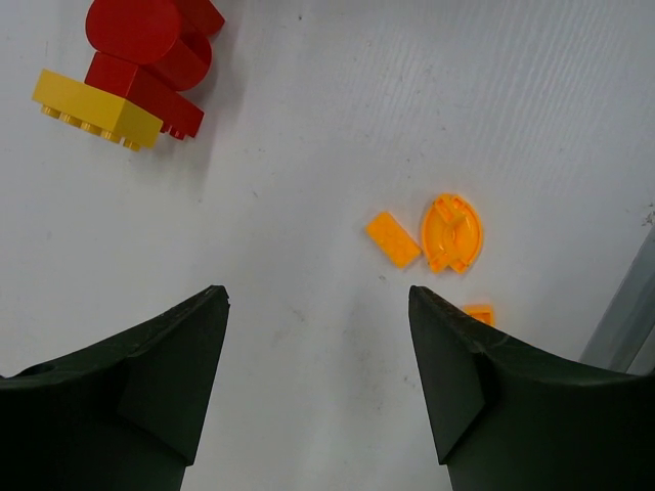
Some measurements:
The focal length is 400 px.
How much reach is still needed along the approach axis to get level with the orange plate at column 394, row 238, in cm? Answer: About 6.8 centimetres
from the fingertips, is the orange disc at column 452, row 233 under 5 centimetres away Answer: No
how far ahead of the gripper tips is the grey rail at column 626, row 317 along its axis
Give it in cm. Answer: About 1.9 centimetres
